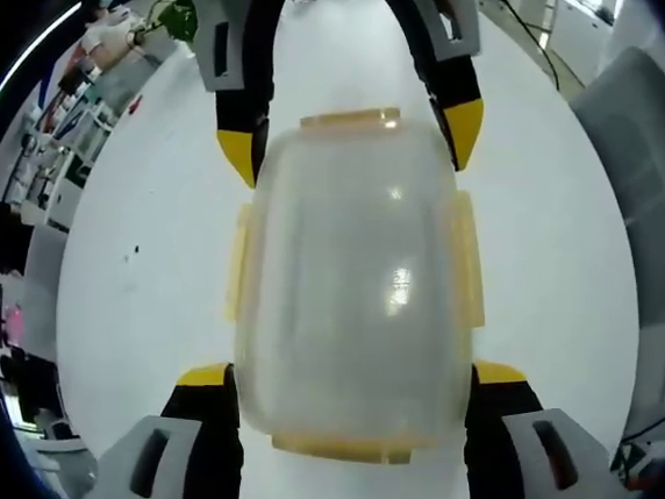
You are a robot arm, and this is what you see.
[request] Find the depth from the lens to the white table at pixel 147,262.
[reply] roughly 24.5cm
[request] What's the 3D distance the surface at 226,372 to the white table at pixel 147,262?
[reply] roughly 24.7cm
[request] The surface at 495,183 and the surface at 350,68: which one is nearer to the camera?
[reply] the surface at 495,183
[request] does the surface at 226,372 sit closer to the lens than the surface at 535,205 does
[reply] yes
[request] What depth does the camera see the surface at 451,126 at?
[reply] roughly 10.3cm
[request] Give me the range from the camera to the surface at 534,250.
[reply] roughly 14.7cm
